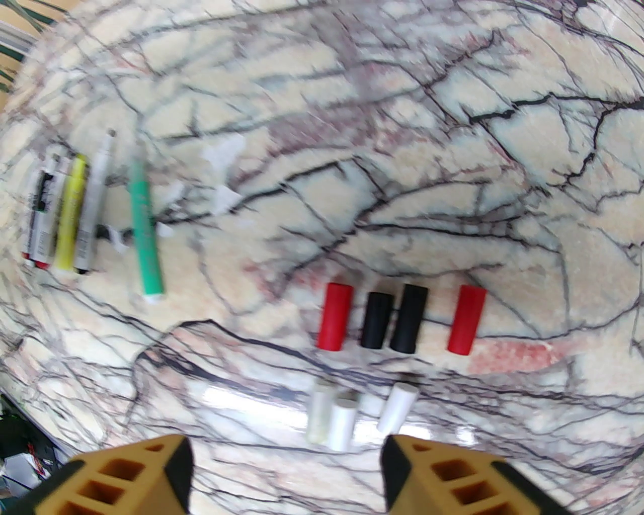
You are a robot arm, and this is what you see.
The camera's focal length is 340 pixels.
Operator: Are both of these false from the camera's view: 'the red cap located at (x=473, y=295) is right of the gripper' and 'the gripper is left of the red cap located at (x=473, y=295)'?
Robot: no
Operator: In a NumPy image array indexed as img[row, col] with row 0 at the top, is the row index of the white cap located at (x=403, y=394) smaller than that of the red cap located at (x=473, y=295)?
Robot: no
